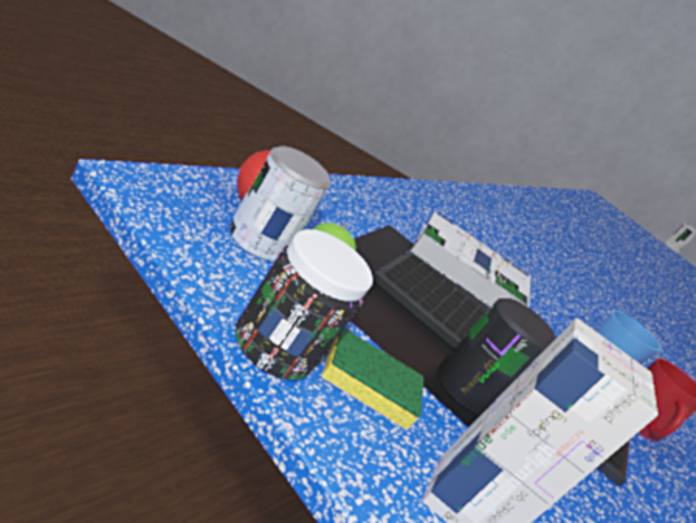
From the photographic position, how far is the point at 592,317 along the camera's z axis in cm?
117.1

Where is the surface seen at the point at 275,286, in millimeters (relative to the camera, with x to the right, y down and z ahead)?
(-61, 21, 526)

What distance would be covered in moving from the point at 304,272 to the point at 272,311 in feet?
0.154

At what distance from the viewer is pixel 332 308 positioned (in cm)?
51.6

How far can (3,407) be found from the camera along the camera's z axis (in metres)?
1.326

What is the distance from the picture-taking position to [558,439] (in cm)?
48.5

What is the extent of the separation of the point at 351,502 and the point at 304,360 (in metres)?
0.119

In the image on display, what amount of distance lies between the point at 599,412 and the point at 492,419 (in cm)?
8.6

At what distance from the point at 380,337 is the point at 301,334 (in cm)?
20.0

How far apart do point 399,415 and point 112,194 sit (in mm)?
361

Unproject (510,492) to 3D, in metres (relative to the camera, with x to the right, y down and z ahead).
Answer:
(0.124, 0.178, 0.511)

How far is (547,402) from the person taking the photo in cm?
48.1

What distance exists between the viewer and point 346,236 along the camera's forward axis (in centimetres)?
73.6

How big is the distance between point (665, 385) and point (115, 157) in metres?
2.106

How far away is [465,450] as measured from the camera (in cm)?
53.1

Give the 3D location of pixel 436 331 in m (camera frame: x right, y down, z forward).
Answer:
(0.105, 0.084, 0.789)

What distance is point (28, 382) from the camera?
1.409m

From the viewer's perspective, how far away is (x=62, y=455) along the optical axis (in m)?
1.322
